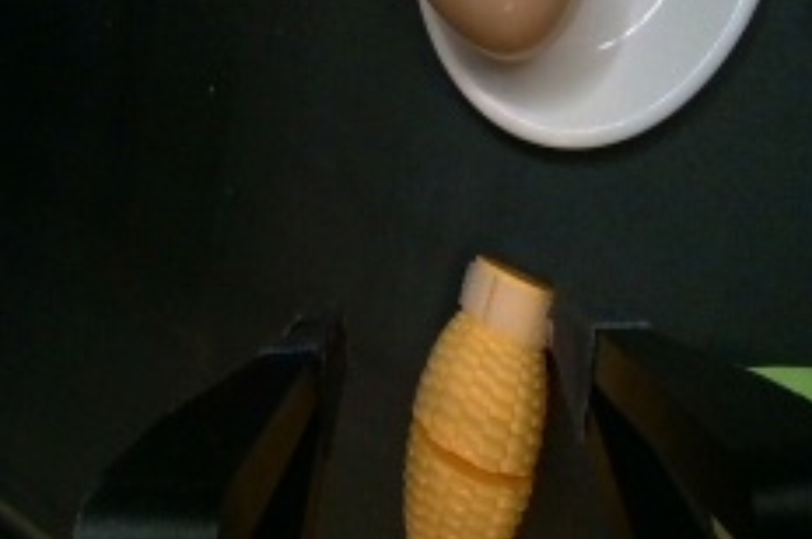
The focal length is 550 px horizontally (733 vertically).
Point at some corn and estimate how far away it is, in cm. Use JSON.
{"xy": [474, 442], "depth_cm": 16.4}
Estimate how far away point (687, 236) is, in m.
0.158
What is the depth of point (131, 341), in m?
0.236
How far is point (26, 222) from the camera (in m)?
0.248
